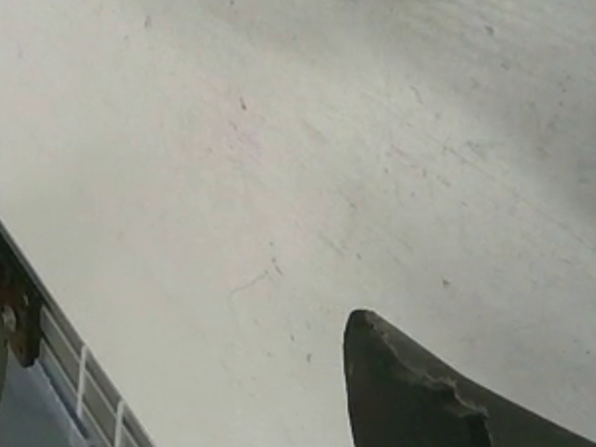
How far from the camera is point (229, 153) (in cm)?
28.3

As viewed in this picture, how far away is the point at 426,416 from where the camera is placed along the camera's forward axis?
99mm

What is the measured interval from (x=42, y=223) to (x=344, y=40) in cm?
27.9

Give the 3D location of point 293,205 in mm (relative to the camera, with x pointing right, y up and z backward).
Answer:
(-2, 6, -260)

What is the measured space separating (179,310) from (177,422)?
0.060 metres

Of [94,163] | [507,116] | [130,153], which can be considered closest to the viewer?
[507,116]

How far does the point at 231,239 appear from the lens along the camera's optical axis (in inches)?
11.57

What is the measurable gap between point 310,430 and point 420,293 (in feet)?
0.274

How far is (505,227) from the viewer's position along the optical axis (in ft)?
0.650

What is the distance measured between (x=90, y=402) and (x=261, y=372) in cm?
19.7

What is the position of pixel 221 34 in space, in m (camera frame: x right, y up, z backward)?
(-0.027, 0.065, -0.270)

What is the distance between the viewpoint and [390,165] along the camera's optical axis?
0.733 feet

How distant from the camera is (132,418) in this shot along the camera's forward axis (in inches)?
15.94

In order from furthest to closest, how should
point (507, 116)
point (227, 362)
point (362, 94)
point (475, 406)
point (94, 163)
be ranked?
point (94, 163), point (227, 362), point (362, 94), point (507, 116), point (475, 406)

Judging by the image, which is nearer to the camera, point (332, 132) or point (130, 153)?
point (332, 132)

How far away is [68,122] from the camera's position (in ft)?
1.270

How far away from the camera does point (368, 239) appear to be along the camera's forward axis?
237 millimetres

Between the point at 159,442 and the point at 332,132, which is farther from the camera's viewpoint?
the point at 159,442

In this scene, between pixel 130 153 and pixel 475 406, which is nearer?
pixel 475 406

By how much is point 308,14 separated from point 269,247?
8.3 centimetres

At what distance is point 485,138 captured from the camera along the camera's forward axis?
197 mm

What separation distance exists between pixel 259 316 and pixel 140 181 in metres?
0.092

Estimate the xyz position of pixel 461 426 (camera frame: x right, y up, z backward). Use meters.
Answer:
(0.019, -0.023, -0.092)
